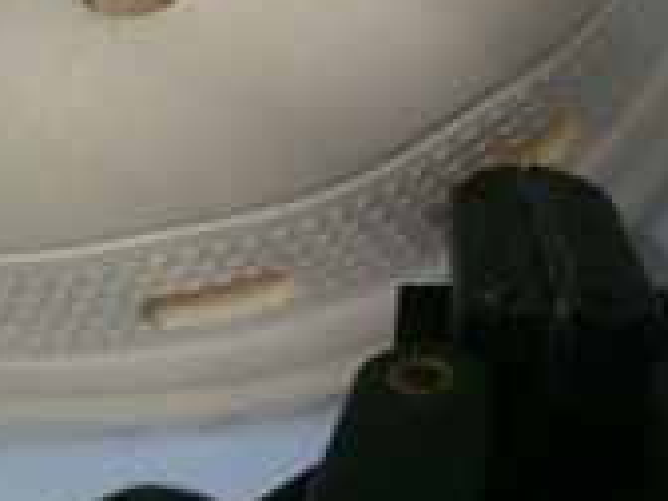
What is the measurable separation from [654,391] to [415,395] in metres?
0.019

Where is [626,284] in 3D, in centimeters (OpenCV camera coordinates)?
(2.6, 0.3, 7.5)

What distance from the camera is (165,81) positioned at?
9.3cm

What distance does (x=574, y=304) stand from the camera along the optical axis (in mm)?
73

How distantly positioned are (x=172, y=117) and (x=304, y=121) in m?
0.015

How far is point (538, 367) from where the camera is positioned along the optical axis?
0.074 m

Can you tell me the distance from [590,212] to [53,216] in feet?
0.177

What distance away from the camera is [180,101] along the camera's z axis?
3.79 inches

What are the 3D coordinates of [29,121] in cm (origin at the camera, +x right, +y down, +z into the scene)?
(-3.1, -1.3, 9.1)

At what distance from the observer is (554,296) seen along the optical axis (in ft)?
0.244

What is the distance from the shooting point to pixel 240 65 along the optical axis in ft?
0.299

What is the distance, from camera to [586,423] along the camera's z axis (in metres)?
0.074

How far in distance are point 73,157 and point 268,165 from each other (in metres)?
0.019

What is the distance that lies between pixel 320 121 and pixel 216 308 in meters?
0.024

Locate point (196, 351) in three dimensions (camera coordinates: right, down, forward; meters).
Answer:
(-0.015, 0.011, 0.099)

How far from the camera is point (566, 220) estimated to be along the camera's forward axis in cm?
8.5

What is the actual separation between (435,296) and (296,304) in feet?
0.056

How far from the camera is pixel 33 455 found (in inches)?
4.98
